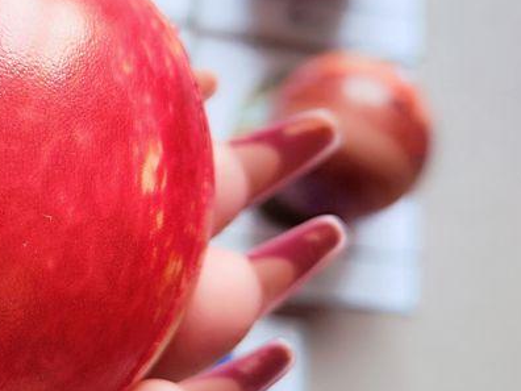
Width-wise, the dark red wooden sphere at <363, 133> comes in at 1.2 inches.
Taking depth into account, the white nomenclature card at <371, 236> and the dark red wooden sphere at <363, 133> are 1.4 inches apart.
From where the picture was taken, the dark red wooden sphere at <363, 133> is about 12.6 inches away.
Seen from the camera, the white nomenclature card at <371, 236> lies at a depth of 13.8 inches.
